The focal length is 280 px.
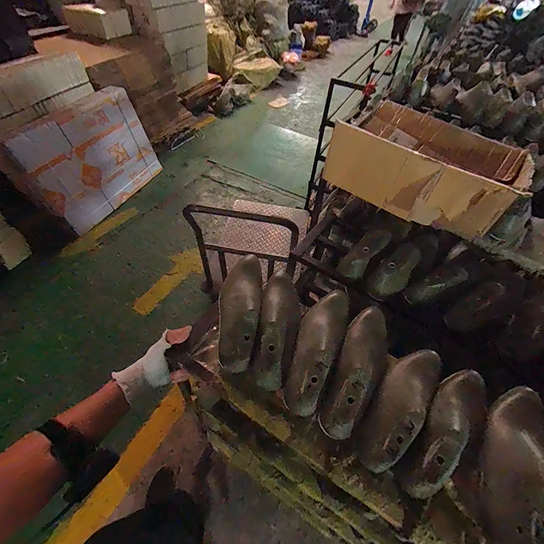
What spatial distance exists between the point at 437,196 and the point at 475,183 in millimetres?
67

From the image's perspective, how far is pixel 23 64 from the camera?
1.806 meters

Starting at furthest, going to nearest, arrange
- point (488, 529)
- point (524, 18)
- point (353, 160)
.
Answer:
point (524, 18), point (353, 160), point (488, 529)

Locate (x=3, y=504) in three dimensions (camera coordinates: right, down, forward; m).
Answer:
(-0.327, 0.284, 0.347)

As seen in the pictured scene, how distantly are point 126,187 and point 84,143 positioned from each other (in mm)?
399

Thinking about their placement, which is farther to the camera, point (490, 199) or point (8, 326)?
point (8, 326)

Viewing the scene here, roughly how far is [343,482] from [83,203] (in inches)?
93.84

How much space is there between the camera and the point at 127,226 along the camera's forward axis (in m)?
2.153

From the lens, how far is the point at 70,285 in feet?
5.583

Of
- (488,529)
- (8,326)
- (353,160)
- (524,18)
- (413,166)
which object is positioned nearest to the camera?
(488,529)

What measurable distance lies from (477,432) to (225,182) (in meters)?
2.446

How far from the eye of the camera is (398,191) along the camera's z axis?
0.683 metres

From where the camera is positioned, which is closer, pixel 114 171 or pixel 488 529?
pixel 488 529

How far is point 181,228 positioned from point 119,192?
0.630 metres

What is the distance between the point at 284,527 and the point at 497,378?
103.0cm

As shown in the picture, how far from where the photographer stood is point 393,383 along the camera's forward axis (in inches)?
18.22

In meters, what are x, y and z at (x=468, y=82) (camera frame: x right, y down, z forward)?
(0.881, -0.851, 1.277)

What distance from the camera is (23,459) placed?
0.374 meters

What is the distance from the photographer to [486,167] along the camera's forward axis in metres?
0.798

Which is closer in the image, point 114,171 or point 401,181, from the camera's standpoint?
point 401,181

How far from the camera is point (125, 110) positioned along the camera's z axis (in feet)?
7.402

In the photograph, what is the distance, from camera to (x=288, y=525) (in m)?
1.130

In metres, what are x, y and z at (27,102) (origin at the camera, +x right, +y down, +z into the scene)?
(-1.622, -1.123, 1.889)
